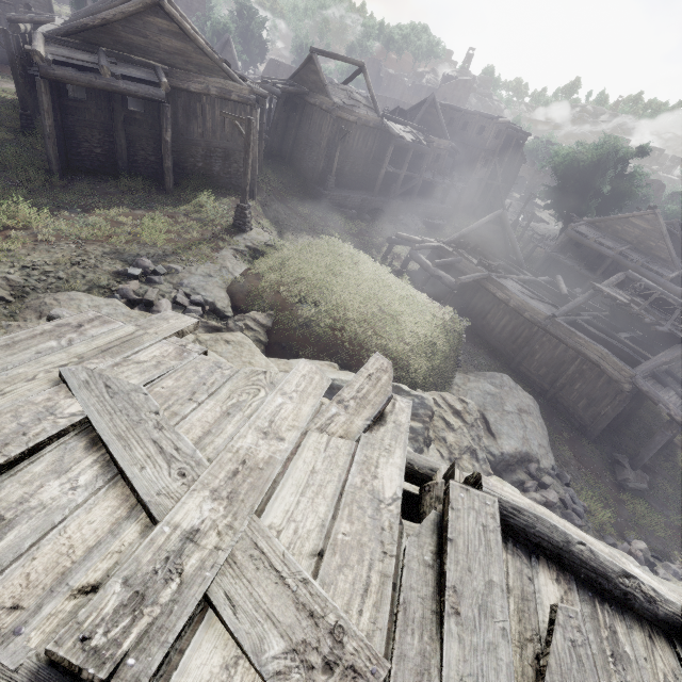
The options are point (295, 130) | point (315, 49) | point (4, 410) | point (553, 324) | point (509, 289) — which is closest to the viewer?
point (4, 410)

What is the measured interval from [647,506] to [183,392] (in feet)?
64.1

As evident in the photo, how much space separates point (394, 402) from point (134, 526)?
2.82 metres

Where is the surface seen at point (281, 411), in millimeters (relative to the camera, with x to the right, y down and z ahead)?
(-580, 695, 3346)

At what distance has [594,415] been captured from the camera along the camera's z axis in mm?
16859

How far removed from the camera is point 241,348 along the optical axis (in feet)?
35.0

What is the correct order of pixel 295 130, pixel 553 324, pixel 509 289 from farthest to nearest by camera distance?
pixel 295 130 → pixel 509 289 → pixel 553 324

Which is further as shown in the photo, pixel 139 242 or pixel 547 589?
pixel 139 242

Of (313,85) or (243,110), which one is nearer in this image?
(243,110)

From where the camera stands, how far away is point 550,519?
2748mm

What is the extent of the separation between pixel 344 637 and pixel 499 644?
89 centimetres

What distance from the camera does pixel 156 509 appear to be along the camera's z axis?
215cm

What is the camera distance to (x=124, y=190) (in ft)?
55.4

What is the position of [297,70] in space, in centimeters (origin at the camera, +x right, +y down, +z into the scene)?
(-377, -2362, 2981)

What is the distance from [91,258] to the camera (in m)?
11.6

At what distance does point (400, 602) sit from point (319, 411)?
6.02ft

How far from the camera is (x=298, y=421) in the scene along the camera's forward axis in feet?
10.9

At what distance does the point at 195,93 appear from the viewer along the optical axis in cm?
1788

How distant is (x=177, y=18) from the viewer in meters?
15.8

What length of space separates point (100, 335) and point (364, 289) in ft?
36.8

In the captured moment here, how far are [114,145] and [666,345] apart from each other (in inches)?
1327

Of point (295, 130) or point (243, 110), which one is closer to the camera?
point (243, 110)

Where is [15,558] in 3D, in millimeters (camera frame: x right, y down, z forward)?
(-1709, 1144, 1790)
